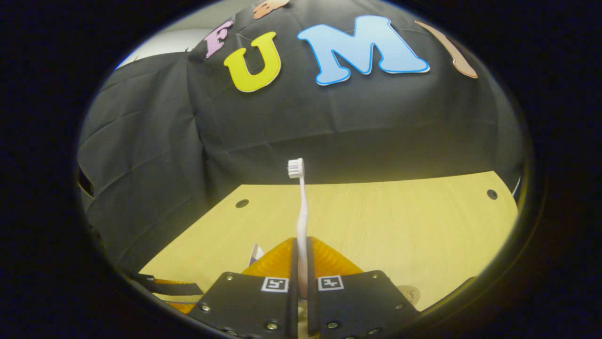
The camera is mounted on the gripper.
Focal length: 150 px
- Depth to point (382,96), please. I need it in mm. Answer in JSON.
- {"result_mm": 327}
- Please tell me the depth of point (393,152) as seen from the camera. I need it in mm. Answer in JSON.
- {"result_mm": 389}
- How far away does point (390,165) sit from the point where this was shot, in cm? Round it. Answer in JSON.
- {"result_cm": 41}
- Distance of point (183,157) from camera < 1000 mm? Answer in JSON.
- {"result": true}
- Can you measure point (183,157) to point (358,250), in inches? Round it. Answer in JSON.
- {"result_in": 38}
